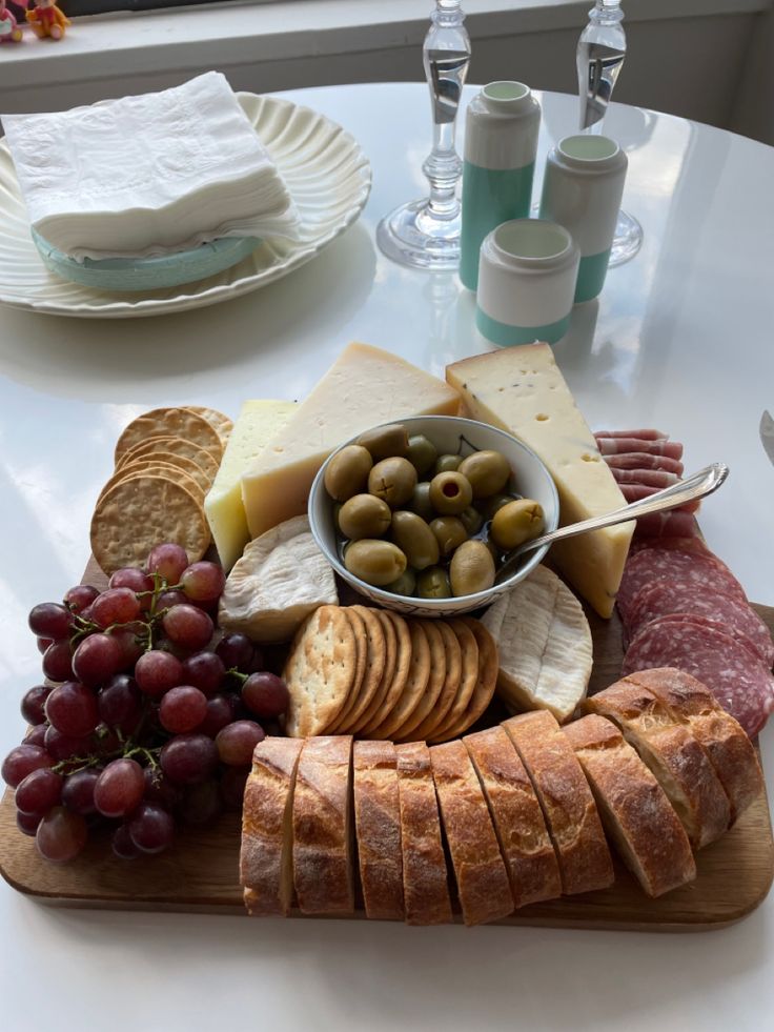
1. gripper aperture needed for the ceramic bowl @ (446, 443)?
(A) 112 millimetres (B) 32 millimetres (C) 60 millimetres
(A)
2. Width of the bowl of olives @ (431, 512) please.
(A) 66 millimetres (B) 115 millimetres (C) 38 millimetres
(B)
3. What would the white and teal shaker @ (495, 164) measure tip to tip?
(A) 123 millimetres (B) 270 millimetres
(A)
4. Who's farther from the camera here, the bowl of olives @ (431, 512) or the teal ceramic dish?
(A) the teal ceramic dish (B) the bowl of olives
(A)
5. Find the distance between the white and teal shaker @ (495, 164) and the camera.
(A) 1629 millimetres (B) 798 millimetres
(B)
